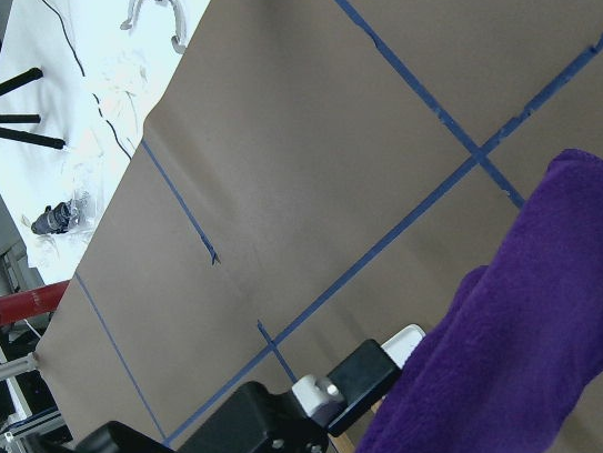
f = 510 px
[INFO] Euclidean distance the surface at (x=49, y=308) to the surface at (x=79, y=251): 17 centimetres.
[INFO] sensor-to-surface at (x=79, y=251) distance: 126 centimetres.
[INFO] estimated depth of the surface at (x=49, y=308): 128 centimetres.
